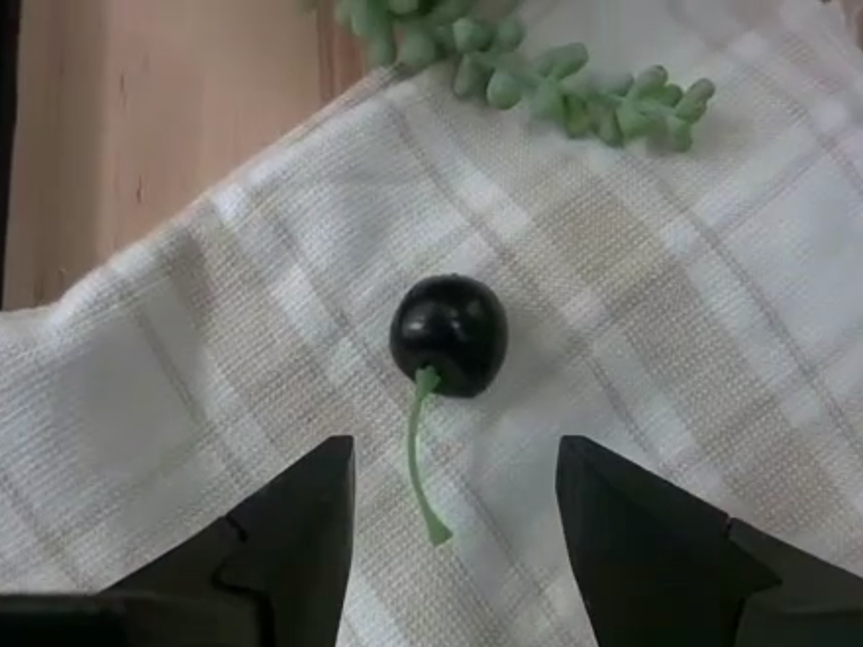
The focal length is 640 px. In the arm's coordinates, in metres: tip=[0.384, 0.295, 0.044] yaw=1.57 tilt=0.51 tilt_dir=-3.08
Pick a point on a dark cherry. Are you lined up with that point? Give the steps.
Dark cherry: pixel (448, 328)
Where the gripper would land: (462, 467)
Gap right in the picture ≈ -0.003 m
Gap up in the picture ≈ 0.027 m
Picture right, in the arm's axes = (cos(yaw), sin(yaw)) = (cos(1.57), sin(1.57)) = (0.001, 1.000)
Picture up, in the arm's axes = (-sin(yaw), cos(yaw)) = (-1.000, 0.001)
Move = gap right * picture right + gap up * picture up = -0.003 * (0.001, 1.000) + 0.027 * (-1.000, 0.001) = (-0.027, -0.003) m
Target = tip + move = (0.384, 0.295) + (-0.027, -0.003) = (0.357, 0.292) m
Length of the move = sqrt((-0.027)^2 + (-0.003)^2) = 0.027 m
Lined up (within 0.02 m)? 0.027 >= 0.02, so no
